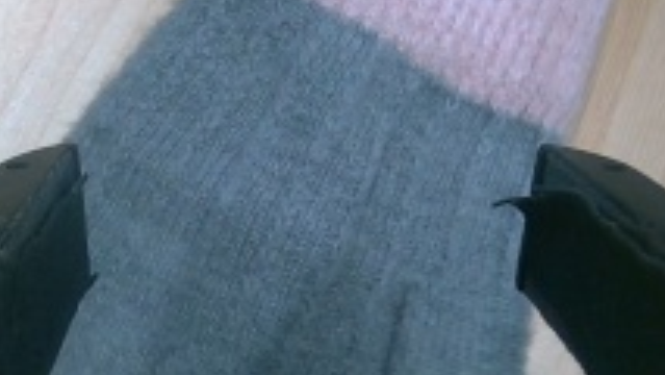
Input: How far is the spot at pixel 254,304 from the glove at 301,217? Measure in m. Round it. Leave out the unit.
Output: 0.02
Input: How far is the spot at pixel 622,110 from the spot at pixel 95,14? Measure in m. Round it. Leave out the unit.
Output: 0.14
Input: How far is the spot at pixel 366,279 from the spot at pixel 463,164? Measure in m. Round it. Leave out the unit.
Output: 0.03
Input: How far is the spot at pixel 60,157 from the spot at pixel 154,251? Measure in m. Round it. Leave out the unit.
Output: 0.05
Input: What distance separates the glove at 301,217 from the camera? Measure in m. Round it. Leave out the unit.
Output: 0.14
